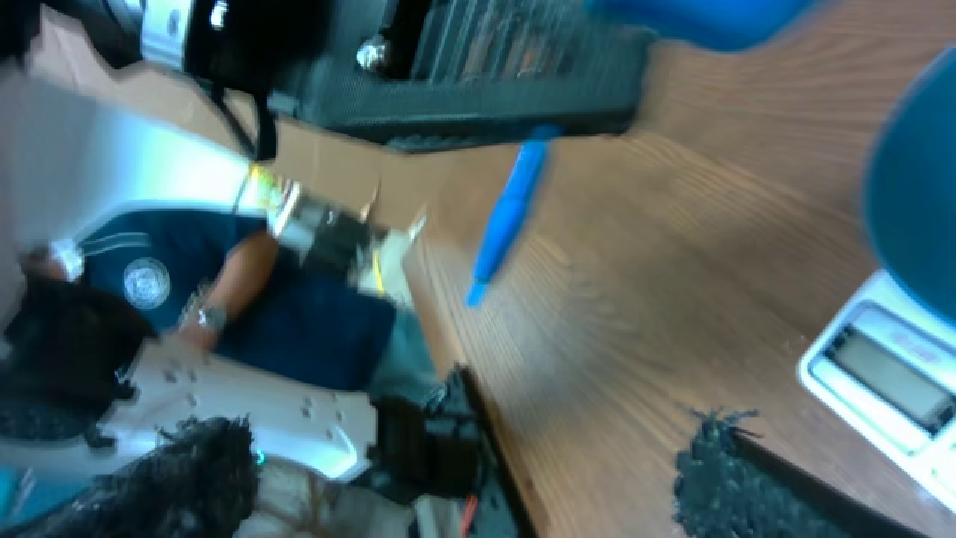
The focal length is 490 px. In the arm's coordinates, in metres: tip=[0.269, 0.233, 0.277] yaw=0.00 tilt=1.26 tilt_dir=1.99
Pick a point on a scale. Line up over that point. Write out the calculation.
Scale: at (877, 365)
Spot straight below the gripper: below the picture
Gap right in the picture ≈ 0.021 m
Gap up in the picture ≈ 0.087 m
Picture right, in the arm's axes = (cos(yaw), sin(yaw)) = (cos(0.00), sin(0.00)) = (1.000, 0.000)
Picture up, in the arm's axes = (-sin(yaw), cos(yaw)) = (0.000, 1.000)
Move = gap right * picture right + gap up * picture up = 0.021 * (1.000, 0.000) + 0.087 * (0.000, 1.000) = (0.021, 0.087) m
Target = tip + move = (0.269, 0.233) + (0.021, 0.087) = (0.290, 0.320) m
Length of the move = sqrt(0.021^2 + 0.087^2) = 0.089 m
Lined up to begin with (within 0.02 m)? 0.089 >= 0.02, so no
